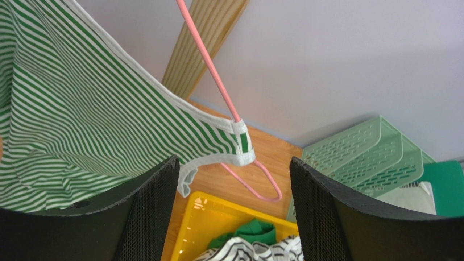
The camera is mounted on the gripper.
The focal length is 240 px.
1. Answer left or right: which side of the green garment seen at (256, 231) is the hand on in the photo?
Left
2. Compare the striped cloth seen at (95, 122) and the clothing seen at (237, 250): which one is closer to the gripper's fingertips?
The striped cloth
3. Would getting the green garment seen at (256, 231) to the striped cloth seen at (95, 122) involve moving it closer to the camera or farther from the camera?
Closer
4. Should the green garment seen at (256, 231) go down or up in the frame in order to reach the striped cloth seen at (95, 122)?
Up
